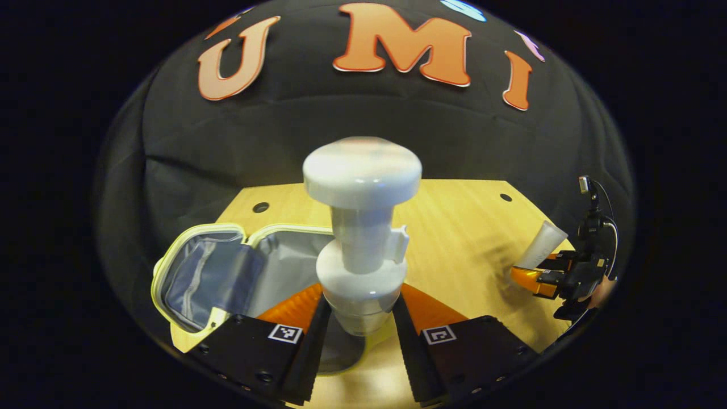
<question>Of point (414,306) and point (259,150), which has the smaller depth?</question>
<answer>Point (414,306)</answer>
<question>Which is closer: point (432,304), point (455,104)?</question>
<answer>Point (432,304)</answer>
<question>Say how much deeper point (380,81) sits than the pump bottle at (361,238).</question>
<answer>290 millimeters</answer>
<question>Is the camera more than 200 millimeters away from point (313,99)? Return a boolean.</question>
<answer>True</answer>
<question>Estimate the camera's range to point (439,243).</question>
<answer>364 millimeters</answer>
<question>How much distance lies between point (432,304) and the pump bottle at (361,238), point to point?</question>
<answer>78 millimeters</answer>
